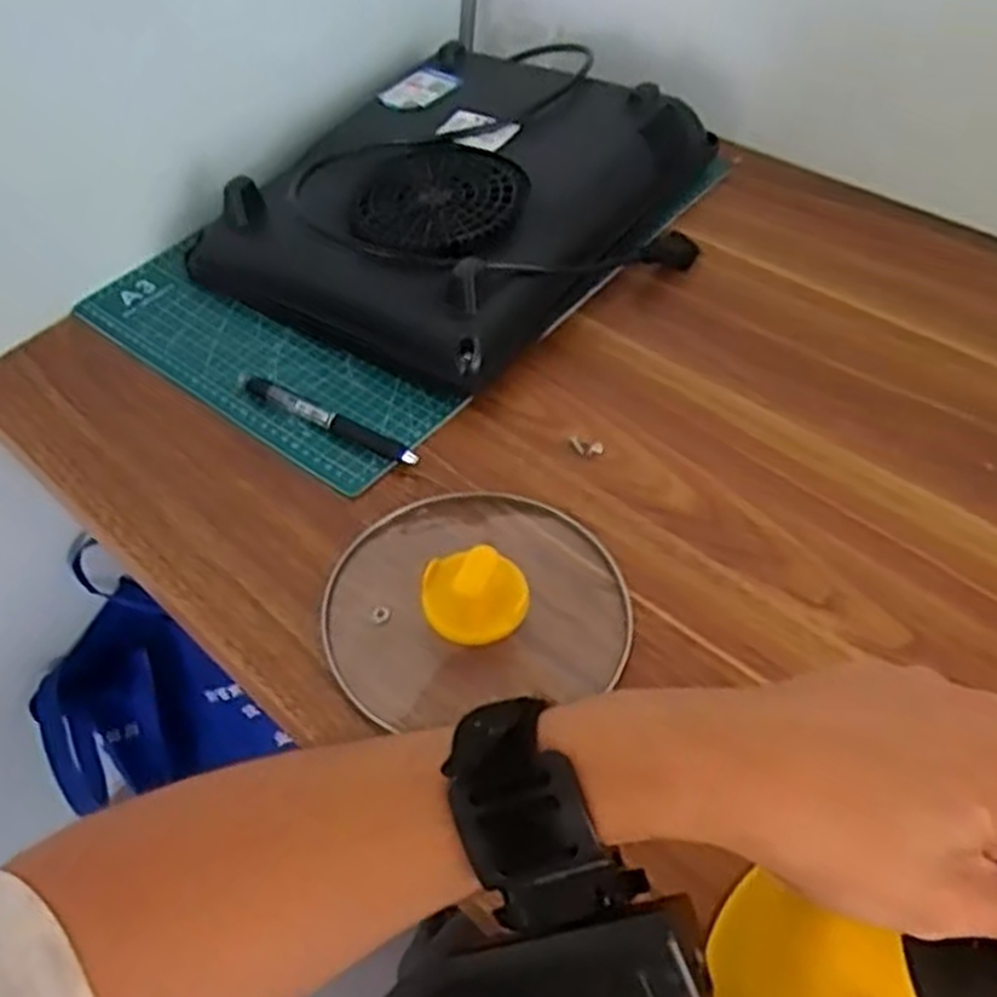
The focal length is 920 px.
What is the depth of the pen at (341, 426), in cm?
59.1
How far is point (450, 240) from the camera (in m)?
0.667
